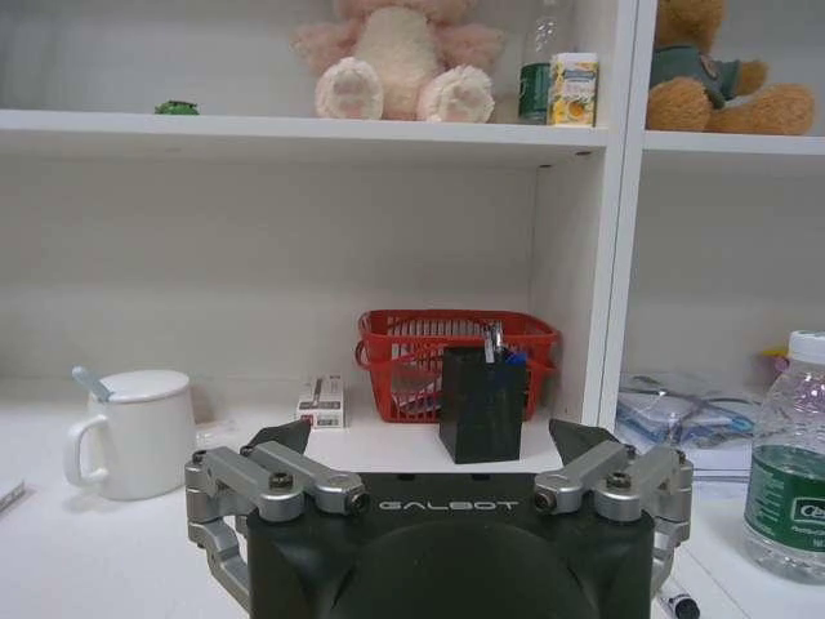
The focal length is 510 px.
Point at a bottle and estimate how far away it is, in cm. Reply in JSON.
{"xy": [790, 451], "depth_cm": 35.2}
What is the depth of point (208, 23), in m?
0.69
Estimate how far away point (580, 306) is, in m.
0.57
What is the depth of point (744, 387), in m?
0.81
